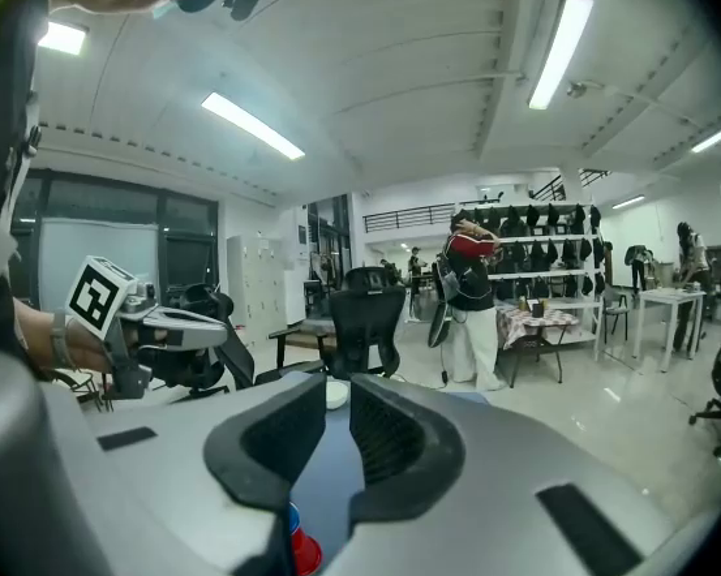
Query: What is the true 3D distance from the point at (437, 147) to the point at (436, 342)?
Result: 2.72 m
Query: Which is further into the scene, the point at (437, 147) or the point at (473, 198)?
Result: the point at (473, 198)
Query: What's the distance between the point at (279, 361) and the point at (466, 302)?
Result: 1.61 m
